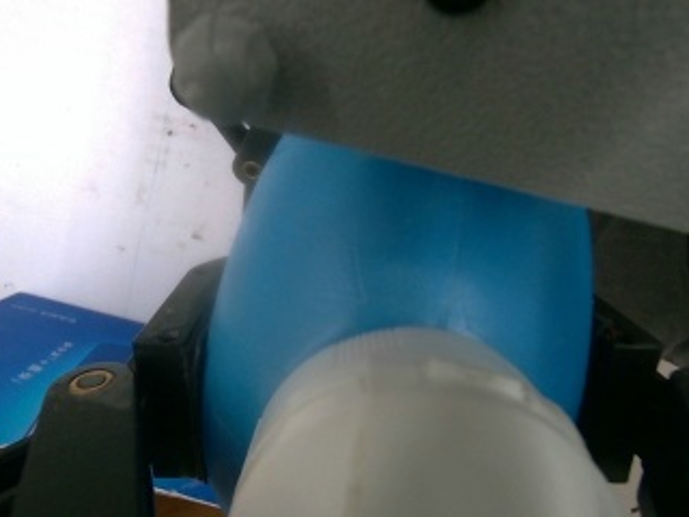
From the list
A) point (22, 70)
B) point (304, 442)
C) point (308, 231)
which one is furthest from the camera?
point (22, 70)

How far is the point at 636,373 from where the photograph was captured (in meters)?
0.08

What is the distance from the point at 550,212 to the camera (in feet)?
0.24

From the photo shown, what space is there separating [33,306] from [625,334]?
0.38 metres

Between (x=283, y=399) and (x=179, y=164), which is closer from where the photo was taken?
(x=283, y=399)

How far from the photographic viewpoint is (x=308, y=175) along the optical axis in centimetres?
7.3

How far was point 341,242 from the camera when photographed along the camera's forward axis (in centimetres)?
6.8

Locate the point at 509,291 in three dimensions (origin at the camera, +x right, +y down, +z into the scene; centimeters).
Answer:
(2.4, 0.5, 6.9)

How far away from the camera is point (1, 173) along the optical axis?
329mm

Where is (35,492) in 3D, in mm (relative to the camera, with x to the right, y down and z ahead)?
(-33, 25, 48)

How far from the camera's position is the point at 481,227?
69mm

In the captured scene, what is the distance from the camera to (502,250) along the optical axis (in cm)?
7.0

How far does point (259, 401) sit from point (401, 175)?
4.0cm

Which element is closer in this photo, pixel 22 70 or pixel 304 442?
pixel 304 442

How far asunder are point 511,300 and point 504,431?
0.080 feet

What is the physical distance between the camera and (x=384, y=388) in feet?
0.17

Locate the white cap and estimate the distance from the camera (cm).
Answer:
(427,429), 4.9 cm

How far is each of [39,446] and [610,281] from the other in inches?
20.22
